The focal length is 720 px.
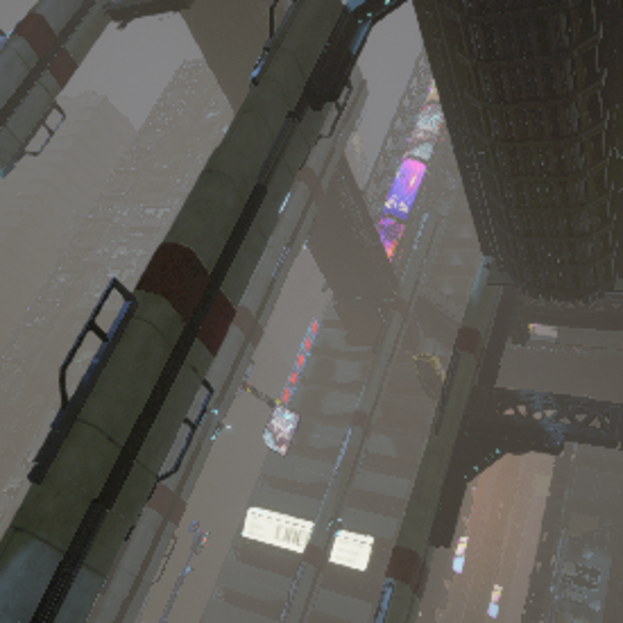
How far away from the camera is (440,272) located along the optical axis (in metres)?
64.0

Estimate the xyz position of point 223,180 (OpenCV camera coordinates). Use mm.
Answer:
(-1735, -2487, 13743)

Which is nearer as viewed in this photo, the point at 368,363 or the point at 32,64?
the point at 32,64

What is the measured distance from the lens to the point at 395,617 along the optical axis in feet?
76.3

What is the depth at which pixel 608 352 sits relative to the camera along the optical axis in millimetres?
45271

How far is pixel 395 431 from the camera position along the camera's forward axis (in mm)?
56506

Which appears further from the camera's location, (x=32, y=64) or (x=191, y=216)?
(x=32, y=64)

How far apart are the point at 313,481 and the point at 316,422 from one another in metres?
6.03

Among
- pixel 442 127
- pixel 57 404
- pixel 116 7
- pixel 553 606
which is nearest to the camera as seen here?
pixel 116 7

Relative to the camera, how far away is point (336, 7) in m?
17.0

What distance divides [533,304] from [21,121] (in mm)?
22381

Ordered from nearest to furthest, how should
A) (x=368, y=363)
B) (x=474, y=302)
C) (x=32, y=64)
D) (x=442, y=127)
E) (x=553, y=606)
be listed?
(x=32, y=64) < (x=474, y=302) < (x=553, y=606) < (x=368, y=363) < (x=442, y=127)

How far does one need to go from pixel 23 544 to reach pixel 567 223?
17.6m

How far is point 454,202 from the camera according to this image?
219 ft

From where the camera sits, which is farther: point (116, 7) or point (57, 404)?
point (57, 404)

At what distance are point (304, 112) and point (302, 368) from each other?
151ft

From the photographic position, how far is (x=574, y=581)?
44.4 meters

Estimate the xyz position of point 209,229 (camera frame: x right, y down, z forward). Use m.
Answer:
(-1.95, -1.51, 13.38)

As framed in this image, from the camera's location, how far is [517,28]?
1721 cm

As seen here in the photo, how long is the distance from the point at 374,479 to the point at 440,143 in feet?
106

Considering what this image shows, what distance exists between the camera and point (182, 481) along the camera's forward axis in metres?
30.2

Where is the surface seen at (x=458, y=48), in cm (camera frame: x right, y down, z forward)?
(364, -665, 1885)

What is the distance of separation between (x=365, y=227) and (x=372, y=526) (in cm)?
2089
